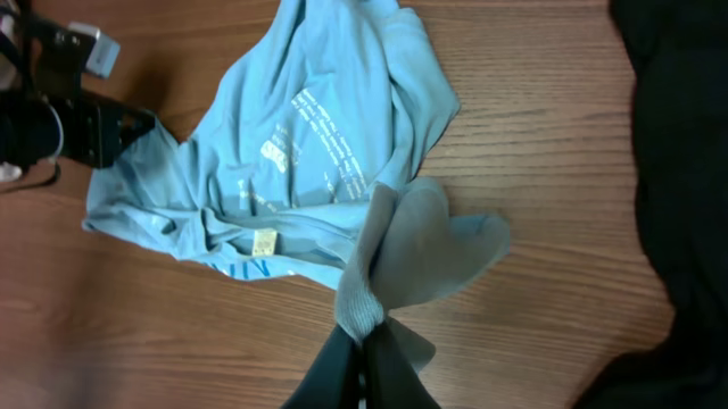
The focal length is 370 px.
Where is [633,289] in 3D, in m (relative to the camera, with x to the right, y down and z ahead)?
(0.230, 0.073, 0.309)

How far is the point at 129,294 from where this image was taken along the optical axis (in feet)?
1.571

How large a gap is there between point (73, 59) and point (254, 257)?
248 mm

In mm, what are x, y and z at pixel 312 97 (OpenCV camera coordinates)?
(-51, -111, 387)

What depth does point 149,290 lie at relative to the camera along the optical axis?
0.469 meters

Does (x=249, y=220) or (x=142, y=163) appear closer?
(x=249, y=220)

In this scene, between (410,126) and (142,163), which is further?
(142,163)

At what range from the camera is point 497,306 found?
1.124 ft

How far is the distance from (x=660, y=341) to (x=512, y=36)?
0.290 meters

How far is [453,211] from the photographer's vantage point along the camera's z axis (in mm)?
352

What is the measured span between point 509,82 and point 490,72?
0.019 meters

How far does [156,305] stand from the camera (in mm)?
466

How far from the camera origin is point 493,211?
34.1 centimetres

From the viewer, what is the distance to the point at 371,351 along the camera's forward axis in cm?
7.3

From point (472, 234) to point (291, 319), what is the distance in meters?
0.218

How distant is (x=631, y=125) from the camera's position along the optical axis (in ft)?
0.995

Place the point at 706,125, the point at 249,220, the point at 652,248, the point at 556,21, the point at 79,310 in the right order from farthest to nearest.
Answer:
the point at 79,310
the point at 249,220
the point at 556,21
the point at 652,248
the point at 706,125
